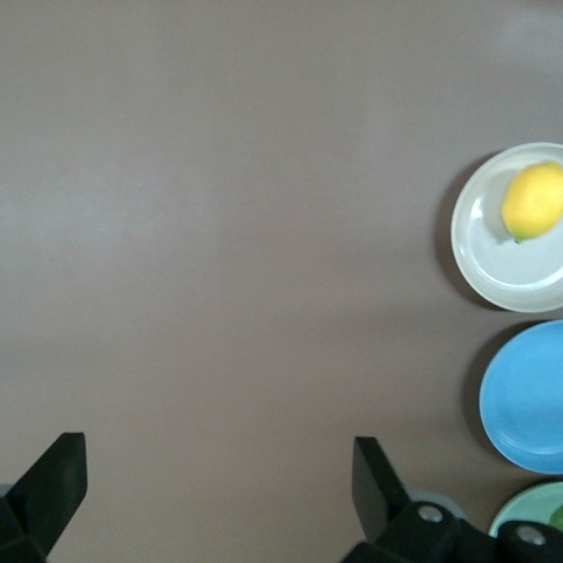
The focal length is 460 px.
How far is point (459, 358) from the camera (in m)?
0.58
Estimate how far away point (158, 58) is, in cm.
54.2
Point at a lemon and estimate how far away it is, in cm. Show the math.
Pixel: (536, 199)
Opposite edges: (514, 177), (557, 221)
Apparent span = √((557 - 514)² + (221 - 177)²) = 62 px
Actual span ≈ 6.7 cm
Depth = focal length · actual span / apparent span = 460 · 6.7 / 62 = 49.7 cm
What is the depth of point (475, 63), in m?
0.53
